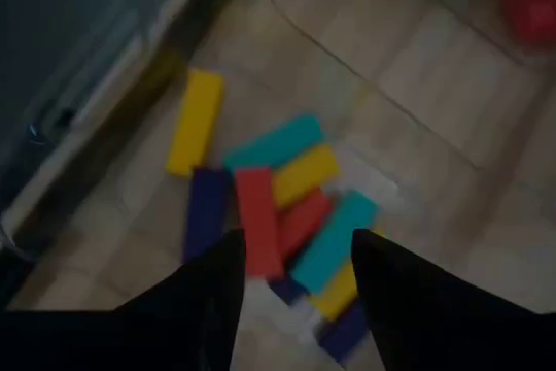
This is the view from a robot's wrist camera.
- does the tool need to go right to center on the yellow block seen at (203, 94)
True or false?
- False.
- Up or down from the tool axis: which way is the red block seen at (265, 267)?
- Down.
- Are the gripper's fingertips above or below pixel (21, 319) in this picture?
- Above.
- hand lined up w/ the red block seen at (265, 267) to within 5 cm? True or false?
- False.
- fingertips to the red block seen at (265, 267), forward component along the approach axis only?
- 9.4 cm.
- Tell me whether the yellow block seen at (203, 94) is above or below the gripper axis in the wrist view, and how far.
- Up 3.8 cm.
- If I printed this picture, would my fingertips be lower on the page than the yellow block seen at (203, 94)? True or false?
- True.
